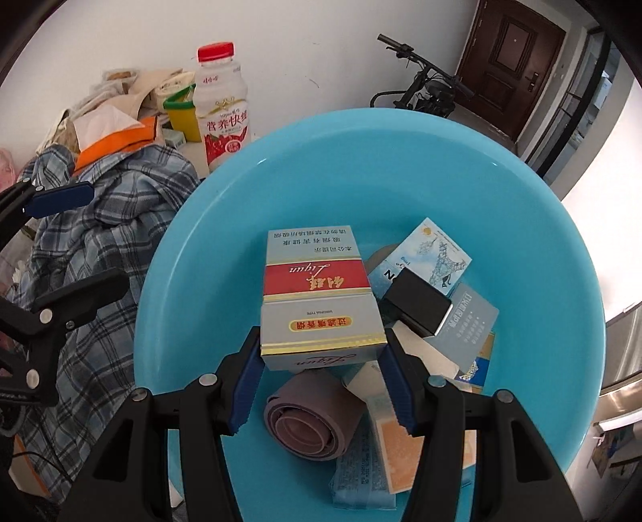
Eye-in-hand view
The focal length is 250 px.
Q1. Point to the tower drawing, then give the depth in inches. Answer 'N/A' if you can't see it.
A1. (435,249), 7 inches

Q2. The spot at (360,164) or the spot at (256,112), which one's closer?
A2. The spot at (360,164).

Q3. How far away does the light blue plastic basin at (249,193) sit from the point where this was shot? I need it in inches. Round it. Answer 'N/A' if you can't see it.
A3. Around 5 inches.

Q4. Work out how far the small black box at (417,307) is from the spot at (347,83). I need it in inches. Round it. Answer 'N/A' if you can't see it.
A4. Around 54 inches.

